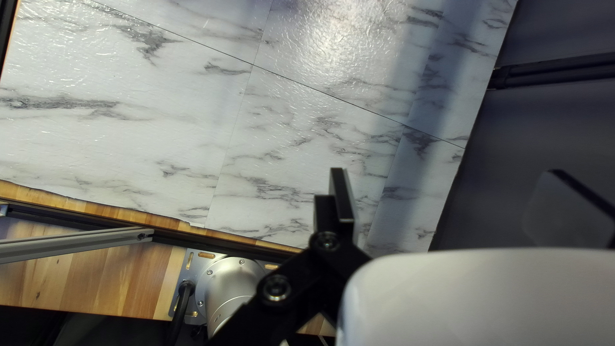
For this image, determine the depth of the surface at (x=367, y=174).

0.637 m

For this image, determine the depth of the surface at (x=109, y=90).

0.483 m

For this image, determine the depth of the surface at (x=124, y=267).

0.537 m

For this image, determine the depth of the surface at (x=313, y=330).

0.668 m

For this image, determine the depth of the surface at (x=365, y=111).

0.614 m

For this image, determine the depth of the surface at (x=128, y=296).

0.546 m

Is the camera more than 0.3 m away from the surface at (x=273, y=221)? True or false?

true

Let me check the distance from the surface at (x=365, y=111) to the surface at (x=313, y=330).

0.436 m

